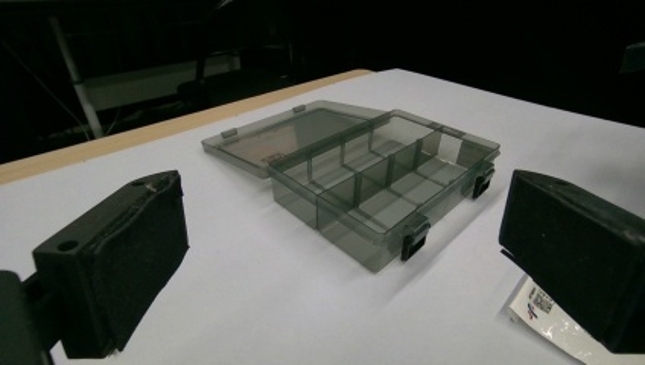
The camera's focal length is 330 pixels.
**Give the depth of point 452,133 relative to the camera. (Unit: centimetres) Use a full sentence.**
Seen from the camera, point 452,133 lies at a depth of 36.3 cm.

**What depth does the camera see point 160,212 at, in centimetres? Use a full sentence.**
From the viewpoint of this photo, point 160,212 is 6.7 cm away.

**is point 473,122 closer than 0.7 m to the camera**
Yes.

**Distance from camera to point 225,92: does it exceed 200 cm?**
No.

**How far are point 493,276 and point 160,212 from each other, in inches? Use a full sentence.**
The distance separating point 493,276 and point 160,212 is roughly 9.8 in.

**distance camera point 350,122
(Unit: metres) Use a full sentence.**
The camera sees point 350,122 at a depth of 0.450 m.

